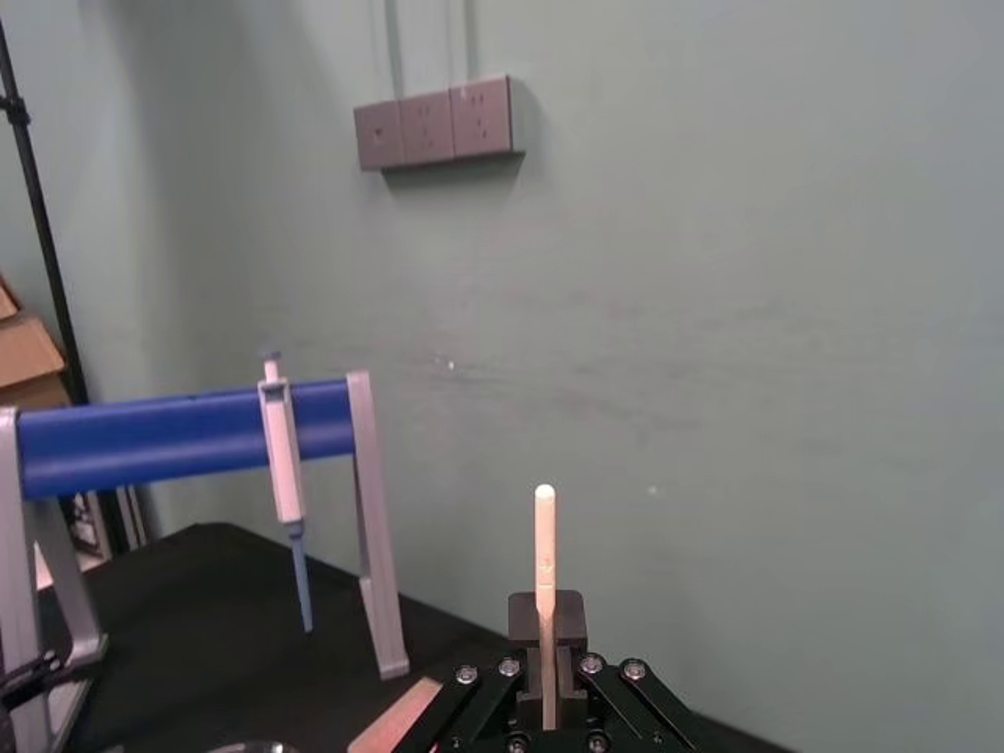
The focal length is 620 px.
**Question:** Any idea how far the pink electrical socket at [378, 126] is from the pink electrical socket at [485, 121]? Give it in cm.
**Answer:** About 18.0 cm

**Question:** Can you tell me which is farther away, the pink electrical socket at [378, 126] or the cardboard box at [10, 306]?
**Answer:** The cardboard box

